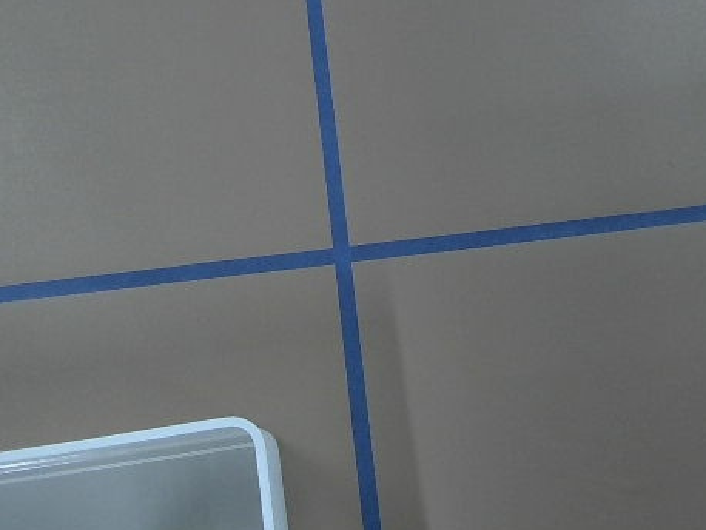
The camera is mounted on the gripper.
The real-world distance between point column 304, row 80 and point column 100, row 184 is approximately 14 cm.
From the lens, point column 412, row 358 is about 42 cm away.
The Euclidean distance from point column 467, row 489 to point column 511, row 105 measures 23 cm.
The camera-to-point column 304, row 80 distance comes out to 45 cm.
